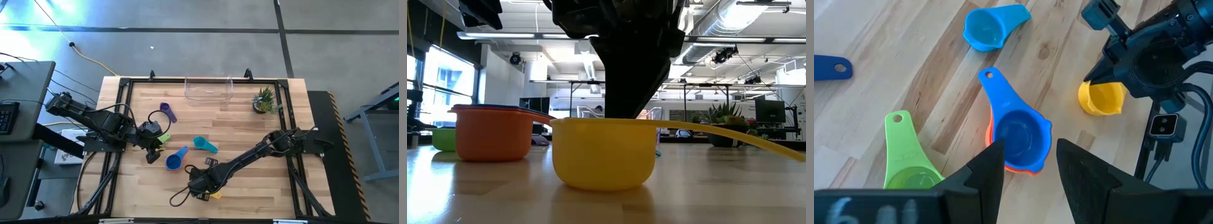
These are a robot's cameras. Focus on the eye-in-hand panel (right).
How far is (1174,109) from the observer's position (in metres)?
0.26

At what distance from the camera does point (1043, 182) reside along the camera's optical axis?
1.025 feet

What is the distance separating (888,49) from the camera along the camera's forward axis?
10.83 inches

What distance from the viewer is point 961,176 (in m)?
0.07

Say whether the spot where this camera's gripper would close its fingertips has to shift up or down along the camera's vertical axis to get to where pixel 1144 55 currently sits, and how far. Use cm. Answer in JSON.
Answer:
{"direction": "up", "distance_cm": 8.4}

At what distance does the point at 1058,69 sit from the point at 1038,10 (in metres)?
0.11

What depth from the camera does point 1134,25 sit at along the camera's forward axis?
42.9 centimetres

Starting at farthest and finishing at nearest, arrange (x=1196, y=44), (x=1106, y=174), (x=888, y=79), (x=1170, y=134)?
1. (x=1170, y=134)
2. (x=888, y=79)
3. (x=1196, y=44)
4. (x=1106, y=174)

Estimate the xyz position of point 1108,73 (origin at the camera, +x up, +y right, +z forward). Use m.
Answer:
(0.058, 0.136, 0.293)

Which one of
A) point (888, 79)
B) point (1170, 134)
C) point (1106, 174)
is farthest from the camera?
point (1170, 134)

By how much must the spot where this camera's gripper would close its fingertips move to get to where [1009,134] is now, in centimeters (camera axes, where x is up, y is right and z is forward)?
(-0.8, -1.8, 16.4)

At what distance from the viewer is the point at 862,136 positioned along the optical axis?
251mm

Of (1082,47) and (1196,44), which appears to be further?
(1082,47)

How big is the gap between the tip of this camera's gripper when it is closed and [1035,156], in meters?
0.16

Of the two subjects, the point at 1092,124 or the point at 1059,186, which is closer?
the point at 1059,186

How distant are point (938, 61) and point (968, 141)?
12.4 cm

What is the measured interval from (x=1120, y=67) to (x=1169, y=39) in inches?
2.41

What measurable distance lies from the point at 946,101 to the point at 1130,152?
336 mm

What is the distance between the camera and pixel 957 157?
28.1cm

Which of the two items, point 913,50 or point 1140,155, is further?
point 1140,155

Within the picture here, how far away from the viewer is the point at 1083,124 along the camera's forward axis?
1.153 ft

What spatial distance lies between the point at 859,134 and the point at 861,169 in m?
0.04

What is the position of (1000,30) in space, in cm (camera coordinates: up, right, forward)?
(12.8, -2.2, 30.8)

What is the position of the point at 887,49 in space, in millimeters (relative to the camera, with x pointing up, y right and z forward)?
(88, -175, 275)

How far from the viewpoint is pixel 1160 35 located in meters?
0.22

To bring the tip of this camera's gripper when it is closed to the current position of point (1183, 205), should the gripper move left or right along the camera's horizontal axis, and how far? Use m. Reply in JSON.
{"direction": "right", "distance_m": 0.021}

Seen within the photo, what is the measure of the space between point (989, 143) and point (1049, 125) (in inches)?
3.16
